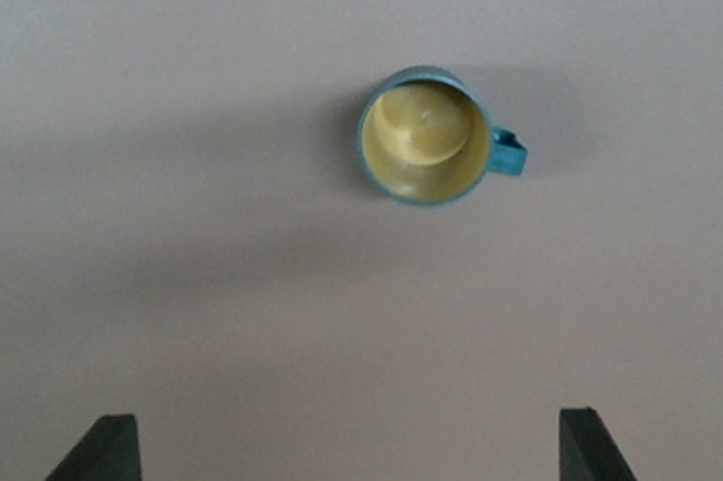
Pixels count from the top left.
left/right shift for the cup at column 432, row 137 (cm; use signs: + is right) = 3.7
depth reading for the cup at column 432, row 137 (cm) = 53.0
